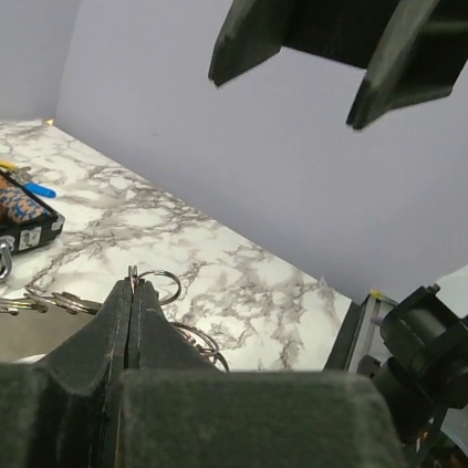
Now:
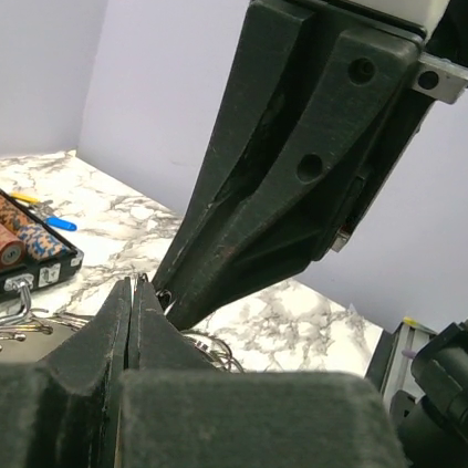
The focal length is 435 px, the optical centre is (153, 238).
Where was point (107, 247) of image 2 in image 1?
[87, 214]
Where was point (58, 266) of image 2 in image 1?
[39, 229]
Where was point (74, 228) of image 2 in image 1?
[53, 195]
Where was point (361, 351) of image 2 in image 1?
[331, 319]
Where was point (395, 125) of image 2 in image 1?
moved
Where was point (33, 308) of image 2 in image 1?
[14, 270]
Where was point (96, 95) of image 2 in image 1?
[75, 63]
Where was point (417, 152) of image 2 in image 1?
[391, 129]
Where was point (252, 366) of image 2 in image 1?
[229, 331]
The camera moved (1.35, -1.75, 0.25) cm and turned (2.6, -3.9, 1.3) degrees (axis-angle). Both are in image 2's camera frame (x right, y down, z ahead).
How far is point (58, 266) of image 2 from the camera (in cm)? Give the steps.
In image 1: (39, 229)
Lens distortion: small
With the camera's turn undone = (39, 229) rotated by (-2.6, 3.9, -1.3) degrees = (70, 251)
Parallax in y = 251 - 266 = -15 px
Pixels from centre = 251 - 238 = 13 px
Depth = (focal length * move down - pixels from centre * move ahead) / parallax = (435 * (-1.75) - 13 * 0.25) / (-15) = (-761.25 - 3.25) / (-15) = -764.5 / (-15) = 51.0 cm
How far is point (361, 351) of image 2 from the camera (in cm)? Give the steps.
In image 1: (331, 319)
Lens distortion: small
With the camera's turn undone = (331, 319) rotated by (-2.6, 3.9, -1.3) degrees = (371, 338)
Parallax in y = 338 - 351 = -13 px
Pixels from centre = 338 - 238 = 100 px
Depth = (focal length * move down - pixels from centre * move ahead) / parallax = (435 * (-1.75) - 100 * 0.25) / (-13) = (-761.25 - 25) / (-13) = -786.25 / (-13) = 60.5 cm
